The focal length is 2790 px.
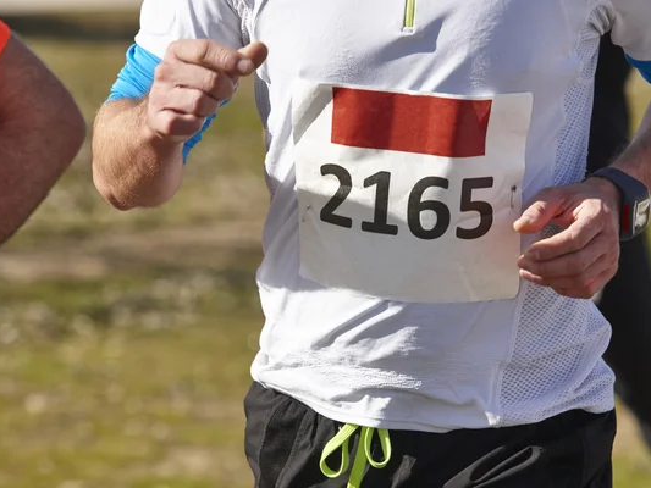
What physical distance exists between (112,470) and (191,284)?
3.98m

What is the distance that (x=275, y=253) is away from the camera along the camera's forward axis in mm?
4558

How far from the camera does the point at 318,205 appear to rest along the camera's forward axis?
4.33 meters

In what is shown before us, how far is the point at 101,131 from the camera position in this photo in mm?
4526

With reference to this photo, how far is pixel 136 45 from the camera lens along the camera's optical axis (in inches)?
181

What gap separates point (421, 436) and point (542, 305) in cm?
28

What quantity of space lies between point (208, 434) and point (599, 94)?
3121mm

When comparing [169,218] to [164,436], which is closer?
[164,436]

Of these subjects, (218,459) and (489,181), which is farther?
(218,459)

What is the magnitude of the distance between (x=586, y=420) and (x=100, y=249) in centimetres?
968

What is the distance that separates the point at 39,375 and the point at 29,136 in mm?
6468

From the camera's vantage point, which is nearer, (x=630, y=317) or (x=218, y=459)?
(x=630, y=317)

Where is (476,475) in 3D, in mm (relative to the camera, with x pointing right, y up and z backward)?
(240, -367, -4431)

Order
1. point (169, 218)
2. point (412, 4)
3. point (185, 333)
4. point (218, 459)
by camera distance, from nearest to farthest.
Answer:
point (412, 4) < point (218, 459) < point (185, 333) < point (169, 218)

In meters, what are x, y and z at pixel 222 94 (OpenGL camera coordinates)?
(-0.14, 0.20, -3.77)

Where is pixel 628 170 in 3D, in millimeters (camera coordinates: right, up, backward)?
(490, 120, -4521)

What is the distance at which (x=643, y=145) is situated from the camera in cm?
462

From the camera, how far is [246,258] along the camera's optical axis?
552 inches

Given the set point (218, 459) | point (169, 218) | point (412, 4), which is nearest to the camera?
point (412, 4)

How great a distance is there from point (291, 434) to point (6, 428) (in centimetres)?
530

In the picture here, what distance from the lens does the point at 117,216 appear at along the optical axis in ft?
50.4

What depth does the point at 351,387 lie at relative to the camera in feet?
14.4

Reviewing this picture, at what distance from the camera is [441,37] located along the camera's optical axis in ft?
13.6
